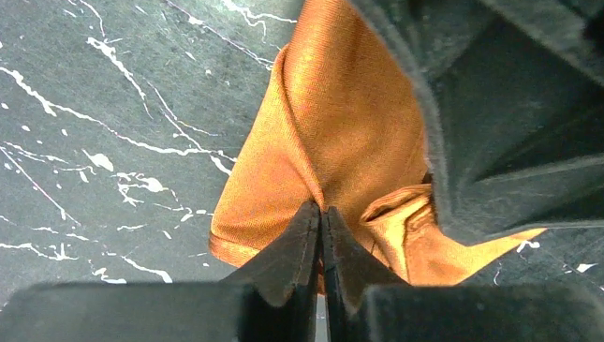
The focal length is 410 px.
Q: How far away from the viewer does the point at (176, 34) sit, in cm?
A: 14.9 centimeters
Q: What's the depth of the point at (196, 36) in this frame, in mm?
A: 149 millimeters
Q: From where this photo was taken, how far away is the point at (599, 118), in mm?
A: 72 millimeters
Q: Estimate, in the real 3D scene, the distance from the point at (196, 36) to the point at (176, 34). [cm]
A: 0.7 centimeters
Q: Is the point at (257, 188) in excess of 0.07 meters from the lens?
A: yes
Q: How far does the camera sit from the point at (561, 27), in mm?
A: 47 millimeters
